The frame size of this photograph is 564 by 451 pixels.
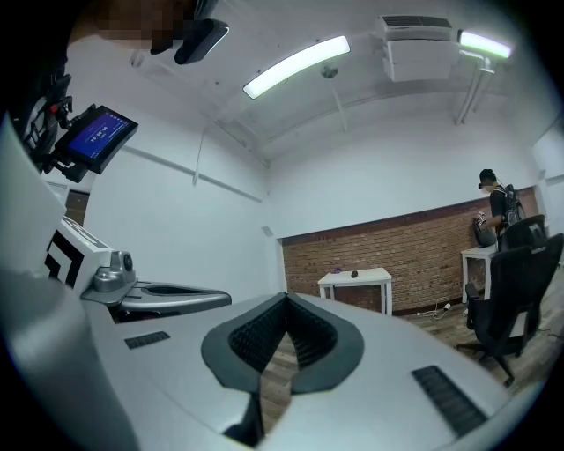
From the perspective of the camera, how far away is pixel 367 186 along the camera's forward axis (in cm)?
173.6

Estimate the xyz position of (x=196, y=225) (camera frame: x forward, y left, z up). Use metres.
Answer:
(1.334, 1.009, 0.023)

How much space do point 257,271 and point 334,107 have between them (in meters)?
2.938

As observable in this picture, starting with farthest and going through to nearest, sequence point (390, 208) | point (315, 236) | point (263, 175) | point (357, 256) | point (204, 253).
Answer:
1. point (263, 175)
2. point (315, 236)
3. point (357, 256)
4. point (390, 208)
5. point (204, 253)

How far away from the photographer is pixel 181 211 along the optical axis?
1.201 metres

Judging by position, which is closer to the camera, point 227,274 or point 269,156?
point 227,274

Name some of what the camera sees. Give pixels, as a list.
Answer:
- black office chair (513, 286)

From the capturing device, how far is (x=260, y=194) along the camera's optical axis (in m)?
2.424

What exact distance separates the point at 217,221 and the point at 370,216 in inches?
81.54

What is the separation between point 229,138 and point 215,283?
221.9 cm

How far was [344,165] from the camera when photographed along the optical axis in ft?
6.352

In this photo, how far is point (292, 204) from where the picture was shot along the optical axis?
2336 millimetres

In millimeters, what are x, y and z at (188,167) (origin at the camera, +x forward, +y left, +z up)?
(1293, 1158, 717)

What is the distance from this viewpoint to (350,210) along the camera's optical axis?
183.0cm

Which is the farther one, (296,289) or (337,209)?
(296,289)

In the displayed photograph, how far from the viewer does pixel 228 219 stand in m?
1.753

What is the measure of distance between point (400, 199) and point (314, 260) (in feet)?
5.268

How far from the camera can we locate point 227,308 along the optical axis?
0.256ft
